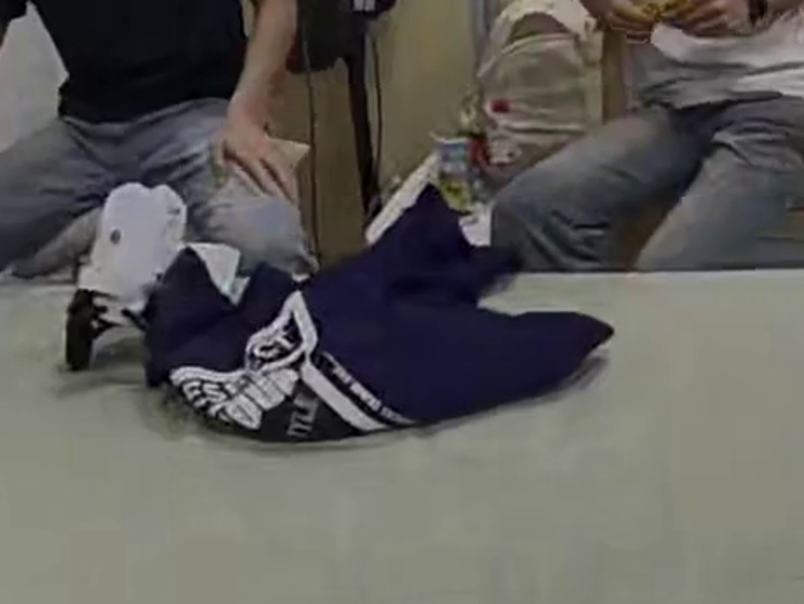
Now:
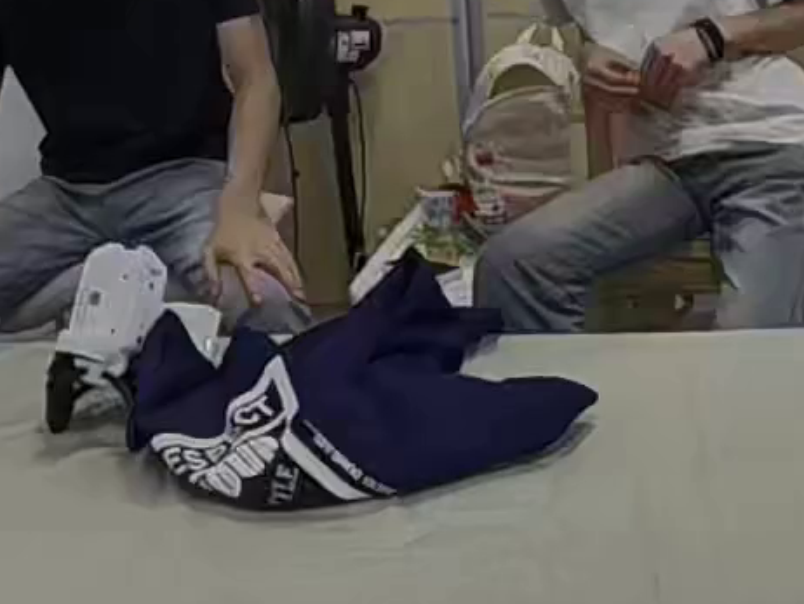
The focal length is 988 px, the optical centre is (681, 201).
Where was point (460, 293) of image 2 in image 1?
[477, 234]
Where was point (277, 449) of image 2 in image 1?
[296, 381]
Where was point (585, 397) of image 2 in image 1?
[601, 333]
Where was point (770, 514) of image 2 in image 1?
[783, 445]
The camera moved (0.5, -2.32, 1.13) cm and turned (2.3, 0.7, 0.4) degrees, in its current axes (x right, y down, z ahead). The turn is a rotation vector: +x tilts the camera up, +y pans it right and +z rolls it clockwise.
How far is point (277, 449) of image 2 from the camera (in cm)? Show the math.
Match in image 1: (296, 381)
Lens distortion: too large to triangulate
Depth ≈ 82.8 cm
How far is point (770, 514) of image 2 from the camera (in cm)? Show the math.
Match in image 1: (783, 445)
Lens distortion: too large to triangulate
Depth ≈ 82.3 cm
